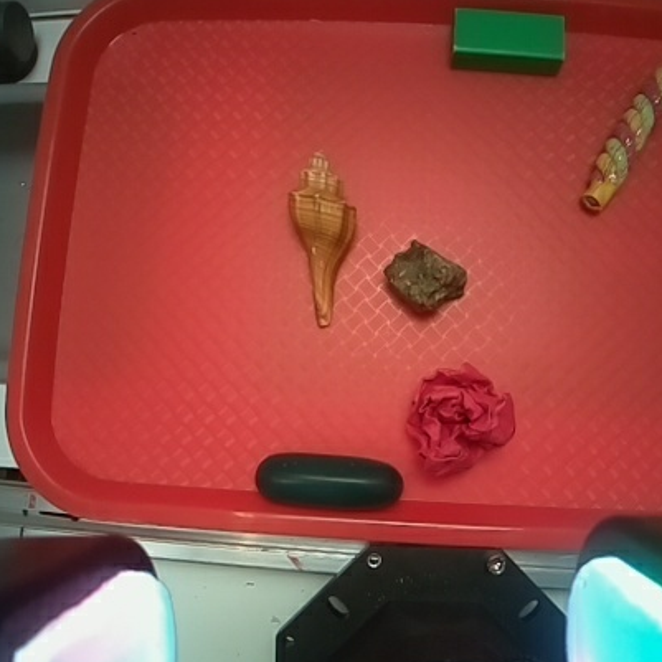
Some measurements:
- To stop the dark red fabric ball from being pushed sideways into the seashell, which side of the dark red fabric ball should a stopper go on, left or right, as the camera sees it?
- left
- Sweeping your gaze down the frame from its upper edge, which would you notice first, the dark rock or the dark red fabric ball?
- the dark rock
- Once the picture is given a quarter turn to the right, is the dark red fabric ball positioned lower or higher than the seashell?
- lower
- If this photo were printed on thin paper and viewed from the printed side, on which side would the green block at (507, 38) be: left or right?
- right
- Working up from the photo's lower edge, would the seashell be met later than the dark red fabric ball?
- yes
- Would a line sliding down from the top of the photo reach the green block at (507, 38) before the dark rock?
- yes
